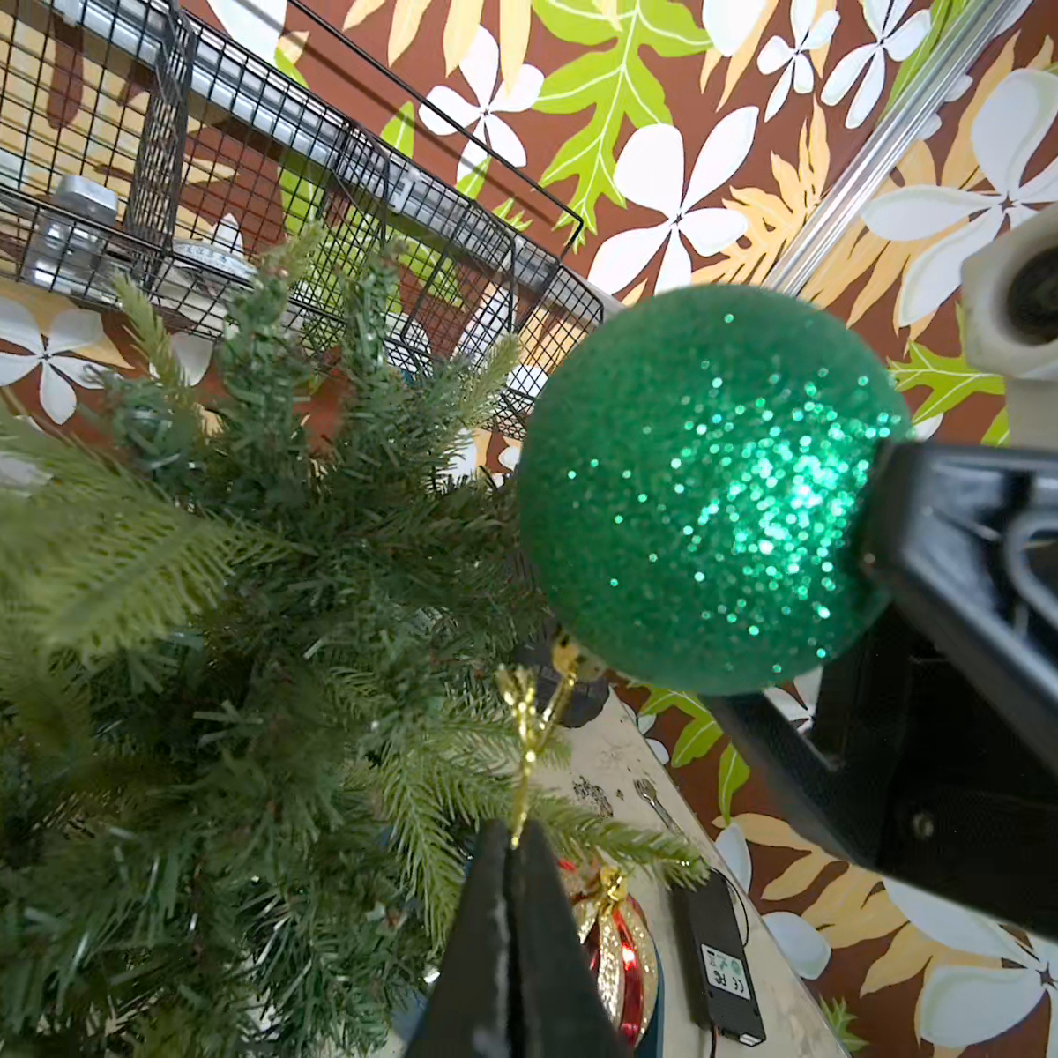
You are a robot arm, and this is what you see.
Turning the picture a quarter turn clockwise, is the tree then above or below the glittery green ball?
above
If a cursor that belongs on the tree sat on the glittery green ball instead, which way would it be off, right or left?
right
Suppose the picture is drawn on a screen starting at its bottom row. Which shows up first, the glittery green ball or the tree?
the tree
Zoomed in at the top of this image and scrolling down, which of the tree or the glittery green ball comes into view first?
the glittery green ball
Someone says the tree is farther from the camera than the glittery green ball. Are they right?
yes
